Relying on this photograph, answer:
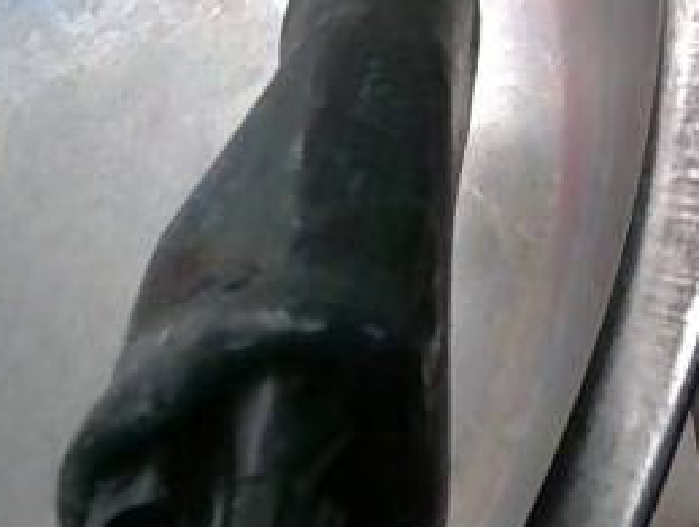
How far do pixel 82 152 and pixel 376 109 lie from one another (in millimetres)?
91

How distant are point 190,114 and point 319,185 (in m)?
0.082

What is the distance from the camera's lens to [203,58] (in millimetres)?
144

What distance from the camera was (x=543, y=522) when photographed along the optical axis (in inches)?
2.49

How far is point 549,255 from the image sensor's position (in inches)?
4.03

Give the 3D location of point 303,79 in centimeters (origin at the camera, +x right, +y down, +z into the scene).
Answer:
(-0.3, -1.2, 7.2)

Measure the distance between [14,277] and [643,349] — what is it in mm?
105

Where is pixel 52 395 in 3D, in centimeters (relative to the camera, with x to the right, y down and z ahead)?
(-3.4, 1.5, 13.6)

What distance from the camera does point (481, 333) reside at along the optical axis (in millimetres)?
105

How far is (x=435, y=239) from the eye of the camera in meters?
0.064

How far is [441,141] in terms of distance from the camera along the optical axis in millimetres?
68

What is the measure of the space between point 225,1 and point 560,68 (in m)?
0.056

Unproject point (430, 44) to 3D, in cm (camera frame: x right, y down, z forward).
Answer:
(0.6, -1.5, 7.5)

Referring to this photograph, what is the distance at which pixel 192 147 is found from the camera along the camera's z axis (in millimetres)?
138

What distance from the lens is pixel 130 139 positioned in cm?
14.6

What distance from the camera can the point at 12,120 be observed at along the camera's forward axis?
0.162 metres
